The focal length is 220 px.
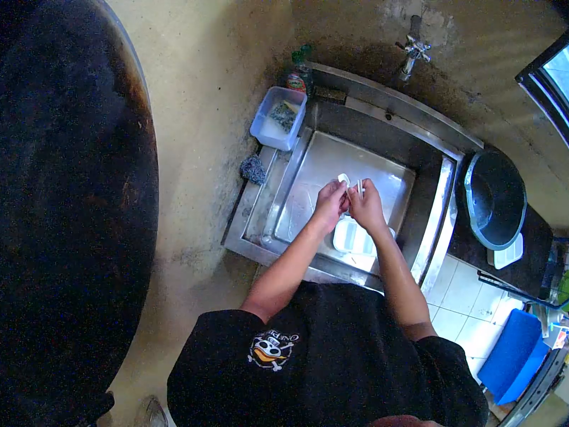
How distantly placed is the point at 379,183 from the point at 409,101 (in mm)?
370

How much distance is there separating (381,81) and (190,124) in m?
0.55

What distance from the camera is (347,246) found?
82.3 centimetres

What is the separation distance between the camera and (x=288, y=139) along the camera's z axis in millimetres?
596

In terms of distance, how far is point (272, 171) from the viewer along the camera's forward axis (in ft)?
2.14

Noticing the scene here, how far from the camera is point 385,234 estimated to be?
411 mm

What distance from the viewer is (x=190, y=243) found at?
19.27 inches

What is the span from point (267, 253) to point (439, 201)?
57.8 cm

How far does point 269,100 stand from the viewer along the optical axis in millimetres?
574

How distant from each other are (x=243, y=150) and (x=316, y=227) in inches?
11.74

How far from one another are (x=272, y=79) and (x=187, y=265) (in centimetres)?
55.7

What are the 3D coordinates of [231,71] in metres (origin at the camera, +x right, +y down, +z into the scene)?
(-0.108, -0.281, 0.357)

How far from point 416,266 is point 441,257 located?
9.2cm

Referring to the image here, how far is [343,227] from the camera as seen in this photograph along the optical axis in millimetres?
807

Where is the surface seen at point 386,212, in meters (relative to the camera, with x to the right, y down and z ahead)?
(0.413, -0.005, 0.818)

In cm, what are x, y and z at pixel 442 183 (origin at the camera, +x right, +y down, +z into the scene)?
(53.0, -10.6, 59.0)

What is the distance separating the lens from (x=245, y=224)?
645 millimetres

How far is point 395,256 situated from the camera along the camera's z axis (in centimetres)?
39.4
